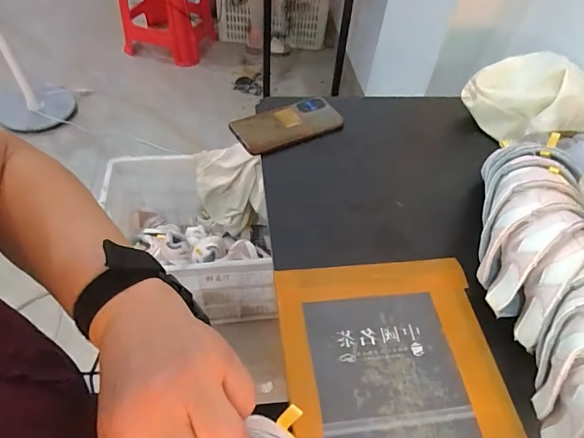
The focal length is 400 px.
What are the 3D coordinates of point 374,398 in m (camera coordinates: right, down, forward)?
(0.076, 0.165, 0.358)

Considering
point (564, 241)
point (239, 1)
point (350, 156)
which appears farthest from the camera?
point (239, 1)

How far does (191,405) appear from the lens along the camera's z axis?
20.9cm

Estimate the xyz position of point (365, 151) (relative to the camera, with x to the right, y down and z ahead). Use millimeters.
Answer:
(112, -102, 602)

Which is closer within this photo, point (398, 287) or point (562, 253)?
point (562, 253)

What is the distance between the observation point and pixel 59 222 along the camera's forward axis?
319 mm

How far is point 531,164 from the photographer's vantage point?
17.42 inches

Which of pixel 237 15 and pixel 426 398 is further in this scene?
pixel 237 15

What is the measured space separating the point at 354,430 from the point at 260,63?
2.044m

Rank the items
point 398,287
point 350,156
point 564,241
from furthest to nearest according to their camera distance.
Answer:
point 350,156, point 398,287, point 564,241

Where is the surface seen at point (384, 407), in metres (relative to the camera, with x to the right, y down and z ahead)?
(0.085, 0.171, 0.354)

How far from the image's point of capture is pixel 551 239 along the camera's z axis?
14.42 inches

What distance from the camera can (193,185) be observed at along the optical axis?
4.037 ft

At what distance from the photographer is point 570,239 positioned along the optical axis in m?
0.368

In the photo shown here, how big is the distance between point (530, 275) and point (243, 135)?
398mm

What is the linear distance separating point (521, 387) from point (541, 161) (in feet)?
0.808

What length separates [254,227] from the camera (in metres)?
1.375

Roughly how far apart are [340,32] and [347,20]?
0.096 m

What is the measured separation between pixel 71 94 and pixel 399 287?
188.6cm

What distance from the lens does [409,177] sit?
0.633m

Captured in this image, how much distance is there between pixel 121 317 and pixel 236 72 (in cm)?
197.7

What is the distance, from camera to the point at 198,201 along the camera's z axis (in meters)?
1.261
